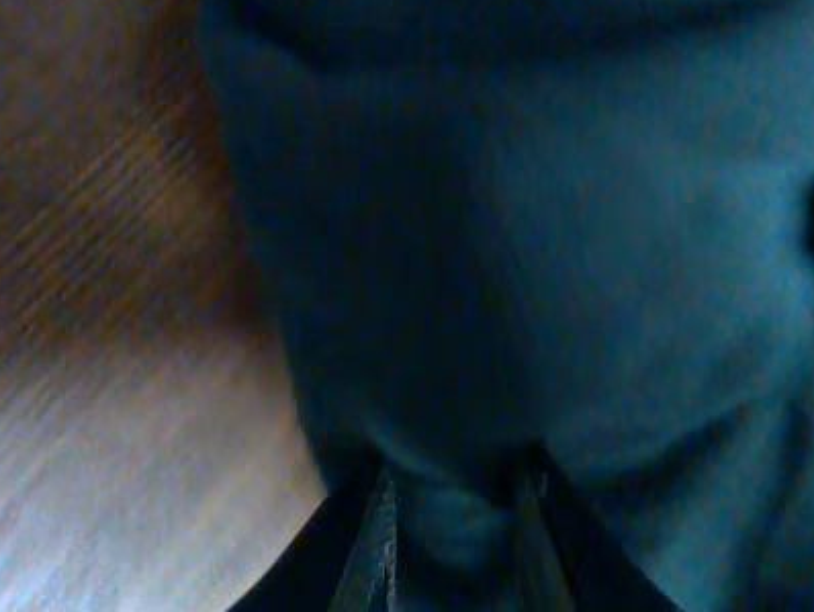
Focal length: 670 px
**left or right for the fabric at (561, 72)**
Measured against the claw, the fabric at (561, 72) lies right.

**In the approach direction, what's the distance between the fingertips and the fabric at (561, 72)? (in centimeters) Roughly is fine.**
The approach-axis offset between the TCP and the fabric at (561, 72) is 2 cm.

